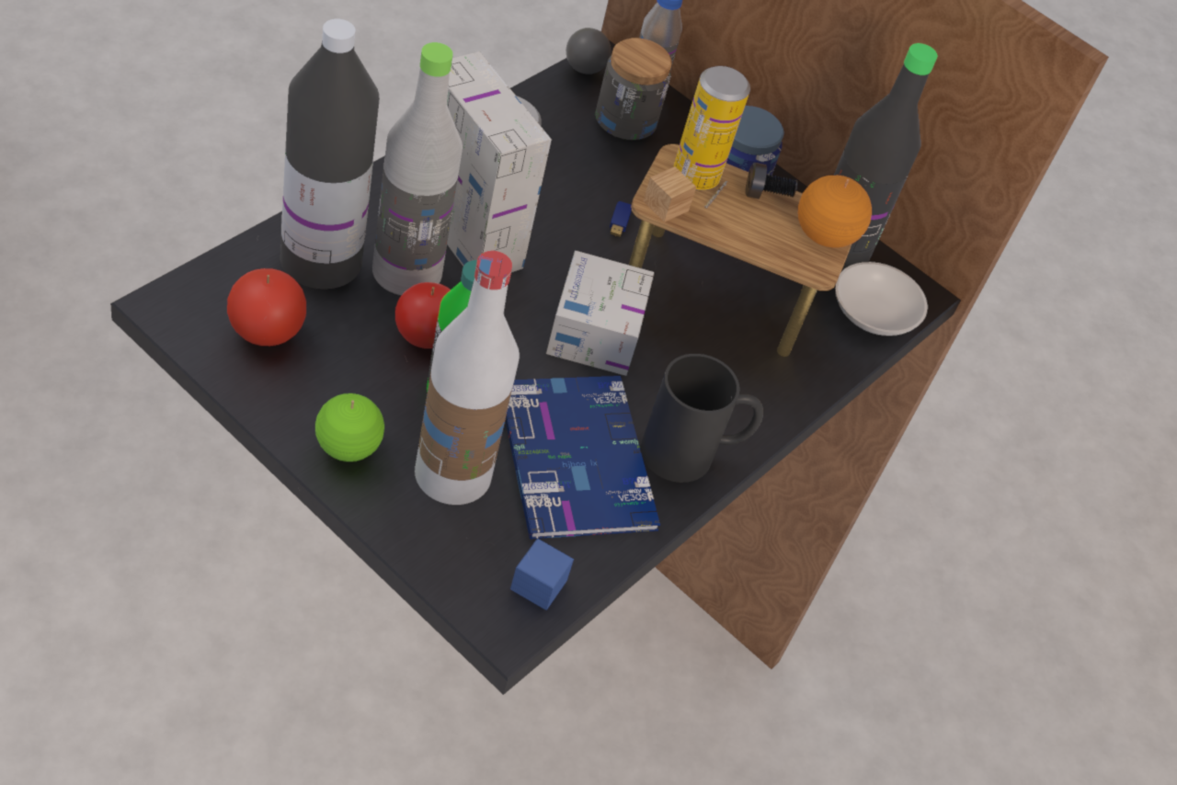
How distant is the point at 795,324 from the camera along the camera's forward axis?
171.1 centimetres

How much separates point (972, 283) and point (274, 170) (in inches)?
63.16

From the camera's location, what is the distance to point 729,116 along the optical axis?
1630 millimetres

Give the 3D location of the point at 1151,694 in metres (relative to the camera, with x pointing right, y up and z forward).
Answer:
(0.932, -0.500, 2.624)

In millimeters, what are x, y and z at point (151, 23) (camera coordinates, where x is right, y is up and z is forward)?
(-890, 752, 3227)

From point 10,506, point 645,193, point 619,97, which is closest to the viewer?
point 645,193

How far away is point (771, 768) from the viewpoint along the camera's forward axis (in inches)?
94.81

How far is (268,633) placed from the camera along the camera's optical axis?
94.39 inches

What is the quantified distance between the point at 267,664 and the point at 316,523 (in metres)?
0.265

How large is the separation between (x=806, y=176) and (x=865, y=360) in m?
0.288

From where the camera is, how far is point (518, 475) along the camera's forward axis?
157.4 centimetres

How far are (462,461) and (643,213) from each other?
1.178ft

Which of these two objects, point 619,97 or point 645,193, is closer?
point 645,193

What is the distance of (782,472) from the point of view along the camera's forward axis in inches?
88.75

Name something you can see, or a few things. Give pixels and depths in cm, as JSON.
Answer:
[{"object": "bowl", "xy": [880, 299], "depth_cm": 183.2}, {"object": "book", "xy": [578, 458], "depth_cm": 159.6}]

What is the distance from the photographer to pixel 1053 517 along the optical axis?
2.829 m

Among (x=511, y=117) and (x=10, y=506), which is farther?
(x=10, y=506)

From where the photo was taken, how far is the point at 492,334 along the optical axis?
1.385 metres
